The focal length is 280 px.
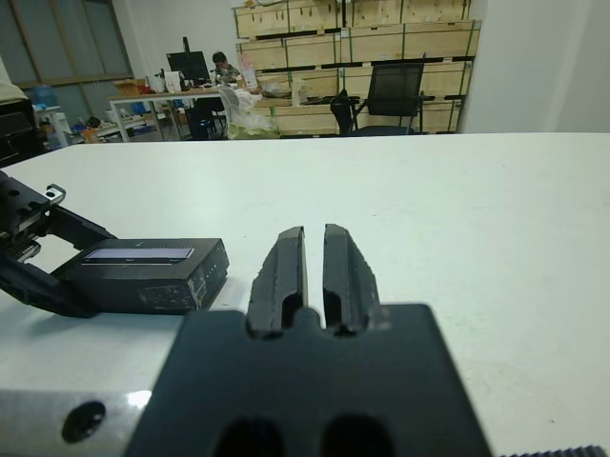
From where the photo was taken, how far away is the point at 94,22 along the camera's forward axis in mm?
3746

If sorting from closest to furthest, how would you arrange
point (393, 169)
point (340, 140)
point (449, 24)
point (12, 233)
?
point (12, 233)
point (393, 169)
point (340, 140)
point (449, 24)

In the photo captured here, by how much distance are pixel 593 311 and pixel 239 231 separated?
294mm

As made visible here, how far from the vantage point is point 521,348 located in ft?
0.525

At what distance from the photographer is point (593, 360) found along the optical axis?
0.150 meters

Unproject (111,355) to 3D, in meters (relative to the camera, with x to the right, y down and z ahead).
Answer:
(-0.126, 0.069, 0.175)

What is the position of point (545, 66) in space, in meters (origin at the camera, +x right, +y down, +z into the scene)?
(1.369, -1.058, 1.634)

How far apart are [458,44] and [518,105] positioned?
2.259ft

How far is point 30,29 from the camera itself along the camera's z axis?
311.7 centimetres

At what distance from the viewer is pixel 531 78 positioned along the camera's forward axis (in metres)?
1.736

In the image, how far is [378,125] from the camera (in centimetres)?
238.1

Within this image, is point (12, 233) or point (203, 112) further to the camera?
point (203, 112)

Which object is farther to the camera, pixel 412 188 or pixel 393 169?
pixel 393 169

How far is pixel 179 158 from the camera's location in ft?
1.966

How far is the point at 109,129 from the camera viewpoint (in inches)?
134.00

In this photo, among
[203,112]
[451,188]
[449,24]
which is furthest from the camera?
[203,112]

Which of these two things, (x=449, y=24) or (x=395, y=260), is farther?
(x=449, y=24)

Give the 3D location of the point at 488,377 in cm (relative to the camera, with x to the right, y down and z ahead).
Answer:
(9.1, 7.0, 14.8)

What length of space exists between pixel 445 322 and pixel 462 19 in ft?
9.031

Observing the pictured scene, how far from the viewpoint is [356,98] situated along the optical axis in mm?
2244

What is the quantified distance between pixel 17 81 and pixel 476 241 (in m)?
5.005

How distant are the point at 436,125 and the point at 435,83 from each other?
32.0 cm

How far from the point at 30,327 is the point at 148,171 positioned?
0.401 m
